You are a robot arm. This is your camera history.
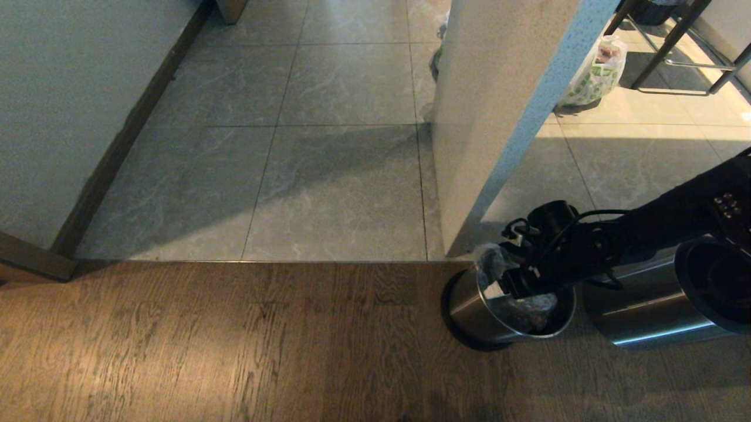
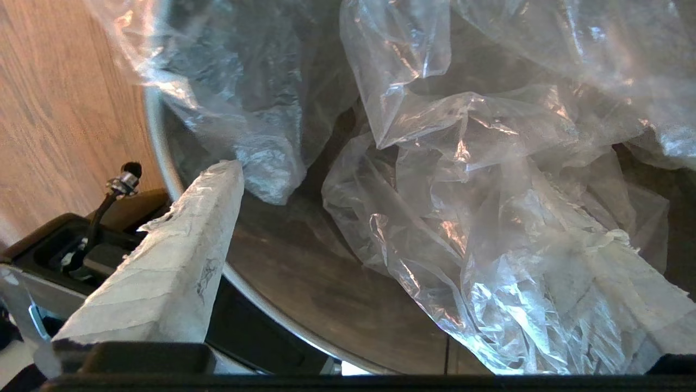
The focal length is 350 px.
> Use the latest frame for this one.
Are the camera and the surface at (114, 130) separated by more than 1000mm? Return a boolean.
false
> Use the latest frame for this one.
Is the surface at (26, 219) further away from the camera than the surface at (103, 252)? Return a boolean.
true
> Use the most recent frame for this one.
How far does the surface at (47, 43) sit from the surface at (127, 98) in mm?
122
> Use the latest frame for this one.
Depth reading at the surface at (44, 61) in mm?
513
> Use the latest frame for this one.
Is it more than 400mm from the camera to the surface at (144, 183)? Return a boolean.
true
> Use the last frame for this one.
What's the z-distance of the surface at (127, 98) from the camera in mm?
515
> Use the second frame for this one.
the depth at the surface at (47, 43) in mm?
490
